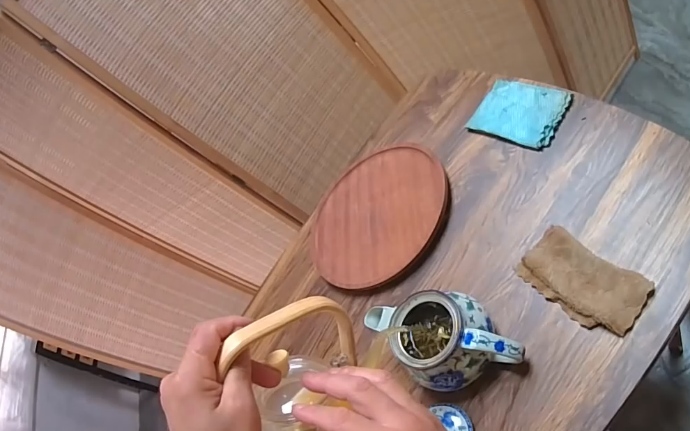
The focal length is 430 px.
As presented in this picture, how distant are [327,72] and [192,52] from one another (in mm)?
388

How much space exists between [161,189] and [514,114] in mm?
924

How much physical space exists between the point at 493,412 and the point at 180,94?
3.011 feet

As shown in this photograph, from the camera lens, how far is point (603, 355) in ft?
1.197

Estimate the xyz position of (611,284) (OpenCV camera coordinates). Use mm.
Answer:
(279, 67, 386)

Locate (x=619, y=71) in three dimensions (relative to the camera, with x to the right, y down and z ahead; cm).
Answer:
(95.5, -57.4, 127.3)

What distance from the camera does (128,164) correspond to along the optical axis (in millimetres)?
1023

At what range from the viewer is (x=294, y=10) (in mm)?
1034

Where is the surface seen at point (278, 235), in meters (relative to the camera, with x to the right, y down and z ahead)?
(-0.199, 0.054, 1.266)

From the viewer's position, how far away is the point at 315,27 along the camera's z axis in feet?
3.566

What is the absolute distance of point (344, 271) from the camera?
0.638m

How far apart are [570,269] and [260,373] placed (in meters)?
0.340

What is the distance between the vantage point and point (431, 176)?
2.007 ft

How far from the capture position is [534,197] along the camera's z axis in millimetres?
509

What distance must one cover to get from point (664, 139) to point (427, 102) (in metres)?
0.409

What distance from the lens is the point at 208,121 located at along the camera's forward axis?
0.994m

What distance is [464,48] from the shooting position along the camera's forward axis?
1121 millimetres
